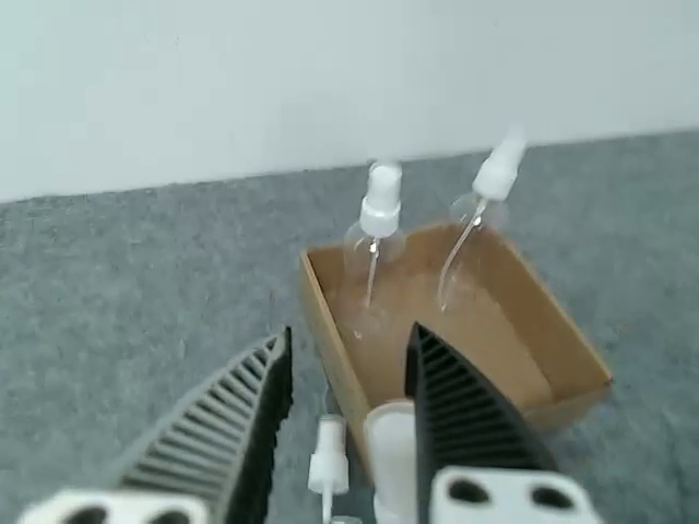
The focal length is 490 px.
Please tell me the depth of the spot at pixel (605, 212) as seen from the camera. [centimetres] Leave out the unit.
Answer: 41.6
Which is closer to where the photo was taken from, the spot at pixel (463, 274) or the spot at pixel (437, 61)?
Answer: spot at pixel (463, 274)
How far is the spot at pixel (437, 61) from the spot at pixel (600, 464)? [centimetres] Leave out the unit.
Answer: 32.6
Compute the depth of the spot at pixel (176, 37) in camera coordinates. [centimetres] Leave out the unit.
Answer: 36.4
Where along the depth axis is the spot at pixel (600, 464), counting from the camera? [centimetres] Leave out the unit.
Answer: 28.4
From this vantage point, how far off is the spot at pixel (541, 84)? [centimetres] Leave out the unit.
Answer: 46.0
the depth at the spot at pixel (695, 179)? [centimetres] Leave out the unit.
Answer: 44.6
